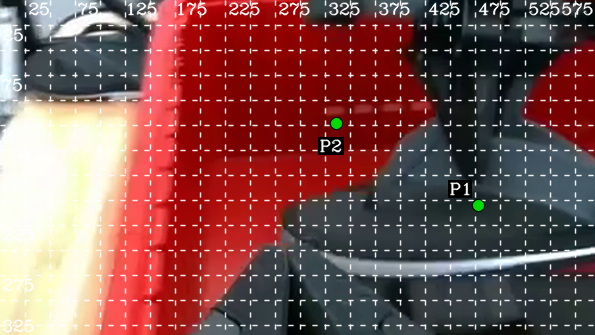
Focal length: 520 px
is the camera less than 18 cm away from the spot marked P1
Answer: no
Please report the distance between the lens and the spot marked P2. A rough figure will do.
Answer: about 59 cm
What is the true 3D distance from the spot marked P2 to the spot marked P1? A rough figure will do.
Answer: about 32 cm
